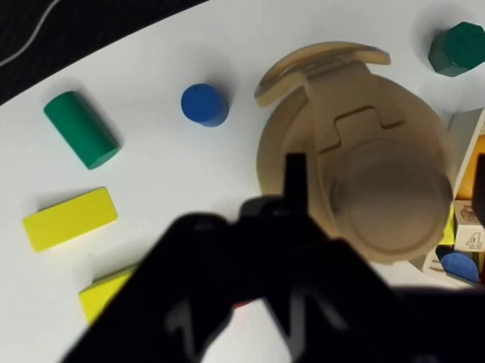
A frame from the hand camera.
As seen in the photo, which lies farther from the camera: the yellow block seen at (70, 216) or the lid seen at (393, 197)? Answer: The yellow block, I'd say.
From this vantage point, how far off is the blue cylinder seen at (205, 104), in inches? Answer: Close to 14.1 in.
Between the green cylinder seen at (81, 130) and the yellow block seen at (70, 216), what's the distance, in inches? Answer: 2.9 in
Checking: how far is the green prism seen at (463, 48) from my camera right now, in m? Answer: Approximately 0.392 m.
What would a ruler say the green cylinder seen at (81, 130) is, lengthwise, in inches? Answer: Probably 2.6 in.
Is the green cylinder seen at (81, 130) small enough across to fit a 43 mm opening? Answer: yes
